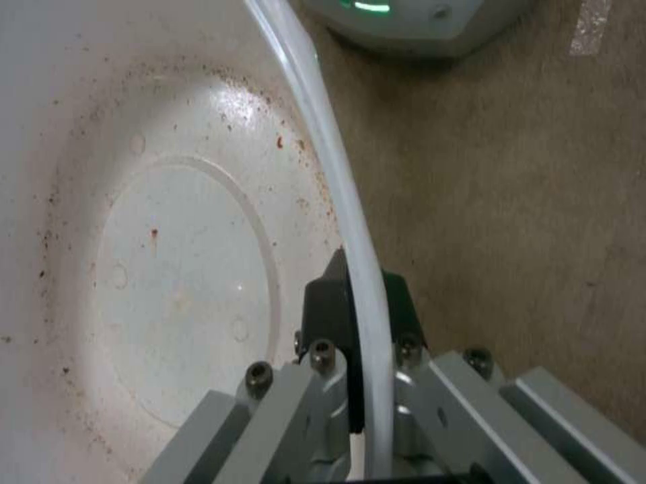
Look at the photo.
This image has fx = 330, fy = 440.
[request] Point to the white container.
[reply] (167, 269)
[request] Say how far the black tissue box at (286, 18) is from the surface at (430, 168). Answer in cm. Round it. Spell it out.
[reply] Not in view
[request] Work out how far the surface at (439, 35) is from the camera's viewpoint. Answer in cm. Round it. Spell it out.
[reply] Fifty-three centimetres
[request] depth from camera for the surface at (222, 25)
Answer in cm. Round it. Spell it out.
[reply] Fourteen centimetres
